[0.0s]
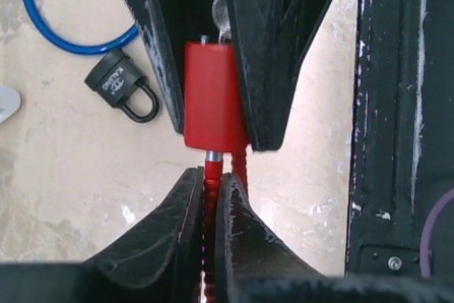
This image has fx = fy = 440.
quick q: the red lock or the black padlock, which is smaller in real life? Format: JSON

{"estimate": "red lock"}

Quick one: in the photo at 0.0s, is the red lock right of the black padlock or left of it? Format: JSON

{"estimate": "right"}

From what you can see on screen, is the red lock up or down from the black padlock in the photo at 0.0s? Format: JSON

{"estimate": "down"}

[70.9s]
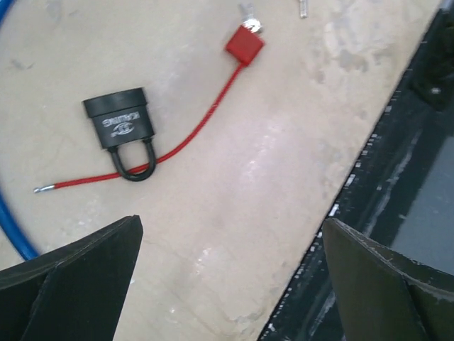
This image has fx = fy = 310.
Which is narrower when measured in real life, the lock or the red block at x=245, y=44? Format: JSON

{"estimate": "red block"}

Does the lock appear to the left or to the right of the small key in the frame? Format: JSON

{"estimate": "left"}

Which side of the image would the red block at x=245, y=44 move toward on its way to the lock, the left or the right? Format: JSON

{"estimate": "left"}

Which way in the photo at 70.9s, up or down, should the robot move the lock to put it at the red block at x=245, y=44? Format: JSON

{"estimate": "up"}

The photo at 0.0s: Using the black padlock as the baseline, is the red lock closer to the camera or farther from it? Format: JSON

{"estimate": "closer"}

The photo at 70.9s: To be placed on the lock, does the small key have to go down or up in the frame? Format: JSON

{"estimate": "down"}

